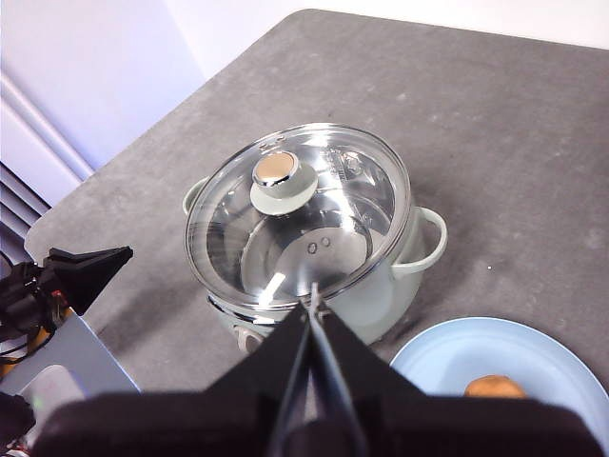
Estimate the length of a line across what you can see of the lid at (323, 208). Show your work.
Actual size ≈ 24.0 cm
Edges: (187, 249), (408, 183)
Size in pixels = sqrt((408 - 187)^2 + (249 - 183)^2) = 231 px
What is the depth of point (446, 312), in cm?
47.0
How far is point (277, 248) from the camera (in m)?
0.551
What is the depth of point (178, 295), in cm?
59.1
